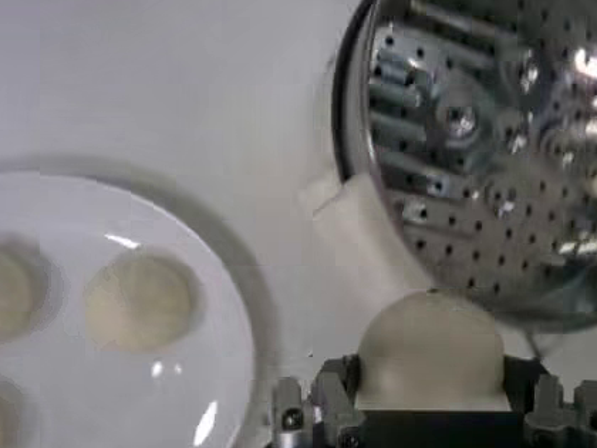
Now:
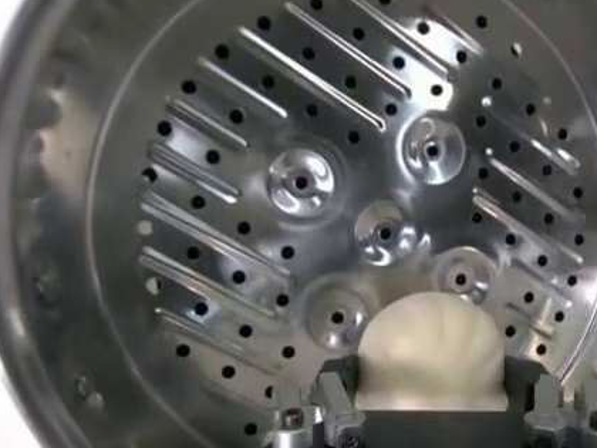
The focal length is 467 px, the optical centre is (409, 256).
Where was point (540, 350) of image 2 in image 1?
out of view
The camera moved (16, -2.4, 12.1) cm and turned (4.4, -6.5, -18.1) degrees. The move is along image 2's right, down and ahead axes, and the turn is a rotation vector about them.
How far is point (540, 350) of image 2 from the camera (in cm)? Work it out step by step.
Match in image 1: out of view, so can't triangulate
Depth by eye ~ 28.6 cm
